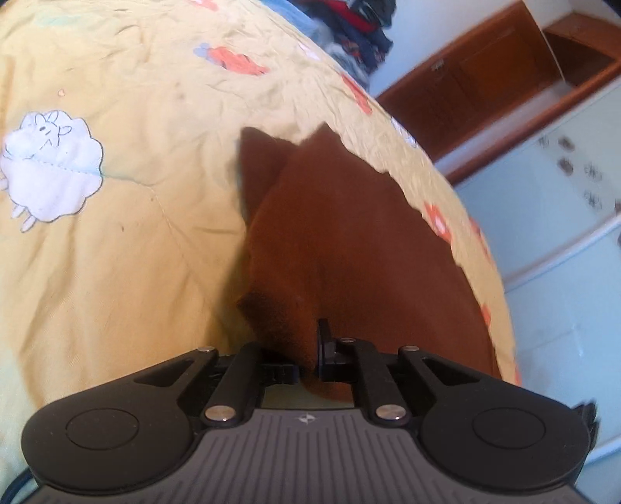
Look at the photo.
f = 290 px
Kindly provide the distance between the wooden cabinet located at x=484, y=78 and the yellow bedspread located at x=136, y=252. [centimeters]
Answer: 285.4 cm
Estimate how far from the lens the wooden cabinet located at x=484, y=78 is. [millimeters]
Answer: 1824 mm
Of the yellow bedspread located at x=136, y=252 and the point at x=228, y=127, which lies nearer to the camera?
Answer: the yellow bedspread located at x=136, y=252
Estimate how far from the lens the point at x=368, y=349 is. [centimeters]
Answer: 9.5 cm
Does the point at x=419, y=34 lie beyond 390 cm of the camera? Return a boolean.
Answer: false
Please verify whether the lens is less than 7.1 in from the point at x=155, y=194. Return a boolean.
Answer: true
